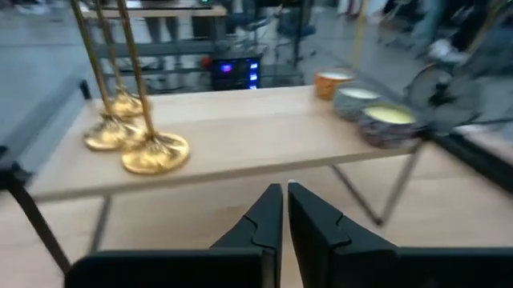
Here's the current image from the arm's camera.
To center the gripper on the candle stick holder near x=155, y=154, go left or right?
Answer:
left
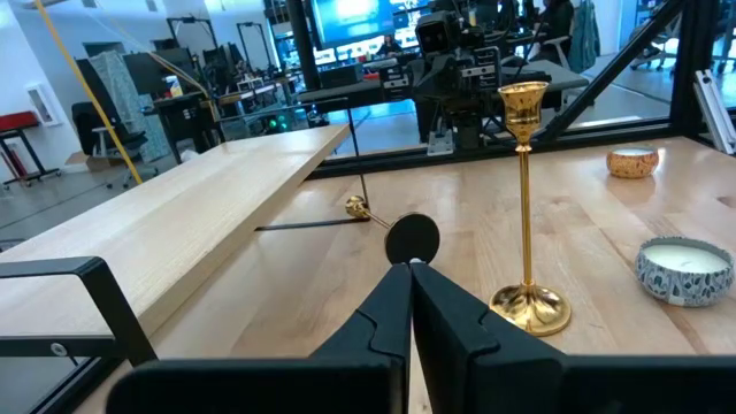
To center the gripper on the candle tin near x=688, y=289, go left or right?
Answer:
right
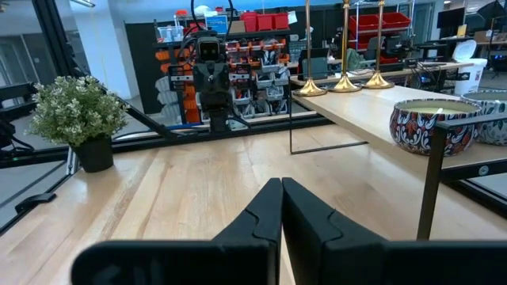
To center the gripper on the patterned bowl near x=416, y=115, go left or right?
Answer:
right
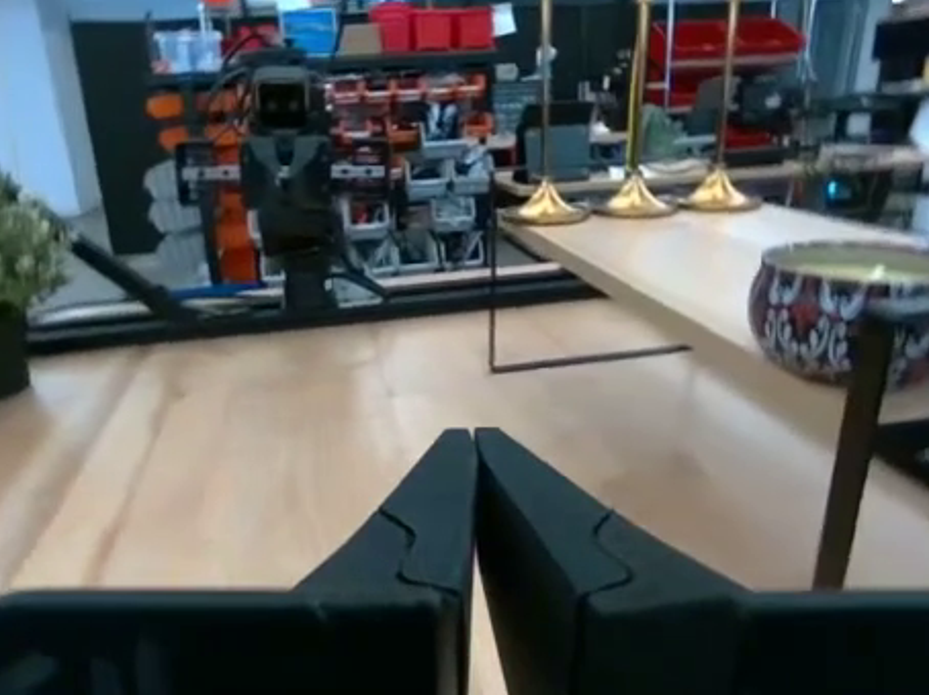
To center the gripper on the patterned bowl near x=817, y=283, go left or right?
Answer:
right
